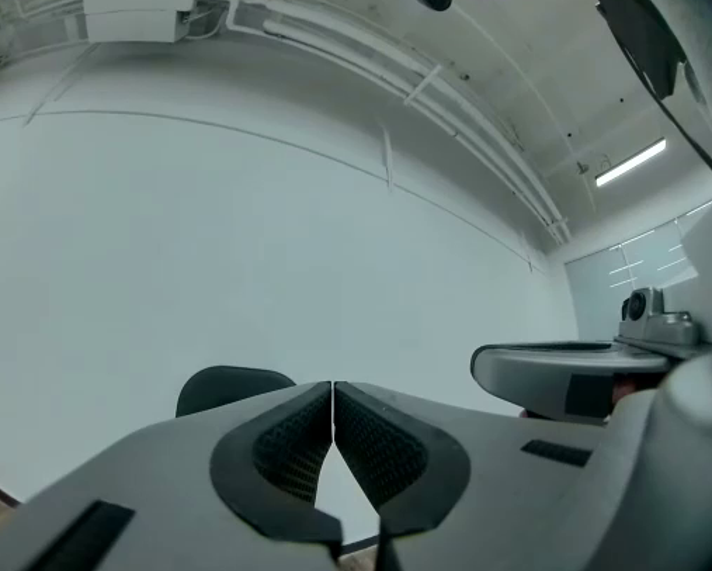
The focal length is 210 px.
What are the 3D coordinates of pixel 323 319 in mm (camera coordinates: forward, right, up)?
(838, -128, -139)

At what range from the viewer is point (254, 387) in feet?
2.048

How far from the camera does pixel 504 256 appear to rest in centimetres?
201.0

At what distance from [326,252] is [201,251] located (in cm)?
51.0

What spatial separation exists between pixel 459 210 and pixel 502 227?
3.068 ft

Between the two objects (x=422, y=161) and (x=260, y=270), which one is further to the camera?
(x=422, y=161)

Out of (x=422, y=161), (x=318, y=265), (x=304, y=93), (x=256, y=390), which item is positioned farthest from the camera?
(x=422, y=161)

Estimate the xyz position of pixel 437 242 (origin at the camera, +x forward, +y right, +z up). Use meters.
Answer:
(1.379, 0.548, 0.284)

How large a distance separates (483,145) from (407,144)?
0.713 m

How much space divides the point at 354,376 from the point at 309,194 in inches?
33.42

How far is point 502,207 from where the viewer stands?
7.883ft

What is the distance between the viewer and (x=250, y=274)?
28.68 inches

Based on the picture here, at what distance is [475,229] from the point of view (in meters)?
1.760

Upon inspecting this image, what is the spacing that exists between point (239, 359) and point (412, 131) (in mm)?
2186

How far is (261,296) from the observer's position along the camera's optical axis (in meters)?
0.734

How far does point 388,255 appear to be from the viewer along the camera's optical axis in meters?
1.112

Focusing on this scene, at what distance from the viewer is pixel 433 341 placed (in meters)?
1.137

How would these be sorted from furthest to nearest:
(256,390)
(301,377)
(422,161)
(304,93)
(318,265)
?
(422,161) → (304,93) → (318,265) → (301,377) → (256,390)

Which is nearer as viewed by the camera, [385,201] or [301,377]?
[301,377]

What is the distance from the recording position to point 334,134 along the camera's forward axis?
115.7cm

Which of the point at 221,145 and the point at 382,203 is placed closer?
the point at 221,145

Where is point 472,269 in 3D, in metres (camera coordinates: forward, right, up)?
(1.550, 0.899, 0.121)

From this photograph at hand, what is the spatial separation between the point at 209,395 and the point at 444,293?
50.80 inches
